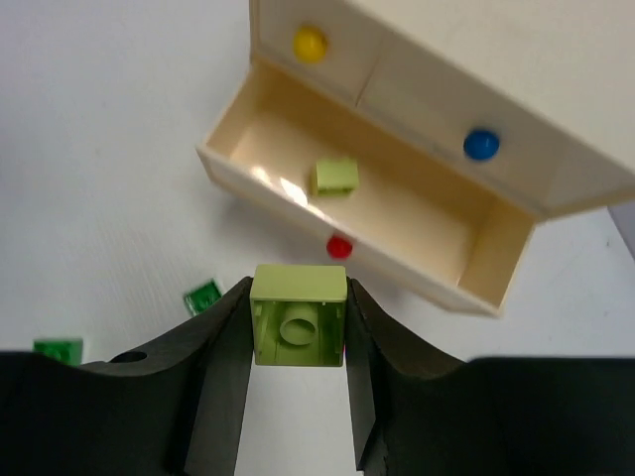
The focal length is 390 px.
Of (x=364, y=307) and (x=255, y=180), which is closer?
(x=364, y=307)

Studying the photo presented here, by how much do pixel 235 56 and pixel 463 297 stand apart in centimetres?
34.1

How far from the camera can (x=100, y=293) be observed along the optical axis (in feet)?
1.190

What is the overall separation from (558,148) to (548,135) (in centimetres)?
1.0

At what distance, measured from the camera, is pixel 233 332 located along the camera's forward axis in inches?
4.03

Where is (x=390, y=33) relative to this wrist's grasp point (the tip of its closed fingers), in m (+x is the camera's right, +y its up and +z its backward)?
(0.040, 0.115, -0.031)

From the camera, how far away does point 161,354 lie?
7.7 cm

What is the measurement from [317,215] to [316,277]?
11.6cm

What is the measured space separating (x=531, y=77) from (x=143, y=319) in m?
0.356

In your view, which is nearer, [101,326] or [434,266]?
[434,266]

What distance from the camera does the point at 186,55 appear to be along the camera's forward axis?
40.7cm

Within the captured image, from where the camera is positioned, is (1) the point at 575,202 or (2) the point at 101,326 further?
(2) the point at 101,326

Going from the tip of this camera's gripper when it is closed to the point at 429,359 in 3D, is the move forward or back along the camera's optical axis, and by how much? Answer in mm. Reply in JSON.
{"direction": "back", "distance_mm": 74}

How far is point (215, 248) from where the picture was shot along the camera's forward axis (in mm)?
385

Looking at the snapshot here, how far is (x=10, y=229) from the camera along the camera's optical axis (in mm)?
358

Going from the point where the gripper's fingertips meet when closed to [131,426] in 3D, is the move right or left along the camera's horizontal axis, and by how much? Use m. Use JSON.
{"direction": "left", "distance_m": 0.019}

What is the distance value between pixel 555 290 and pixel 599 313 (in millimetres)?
62

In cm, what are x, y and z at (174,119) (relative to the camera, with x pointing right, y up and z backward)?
(-14.7, 12.7, -39.6)

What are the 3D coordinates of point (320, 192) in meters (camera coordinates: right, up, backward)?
(0.003, 0.041, -0.317)

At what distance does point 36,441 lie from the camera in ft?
0.118

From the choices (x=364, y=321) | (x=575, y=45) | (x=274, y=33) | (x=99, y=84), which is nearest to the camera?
(x=364, y=321)

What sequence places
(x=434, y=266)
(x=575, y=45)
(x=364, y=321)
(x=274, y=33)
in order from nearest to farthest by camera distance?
(x=364, y=321) < (x=575, y=45) < (x=274, y=33) < (x=434, y=266)

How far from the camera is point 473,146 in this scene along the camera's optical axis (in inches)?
8.49

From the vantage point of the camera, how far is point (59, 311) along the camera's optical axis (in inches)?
13.97

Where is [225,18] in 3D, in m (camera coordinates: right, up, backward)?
(-0.100, 0.245, -0.419)

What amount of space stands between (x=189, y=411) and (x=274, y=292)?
0.210 feet

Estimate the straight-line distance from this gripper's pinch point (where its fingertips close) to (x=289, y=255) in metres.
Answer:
0.247
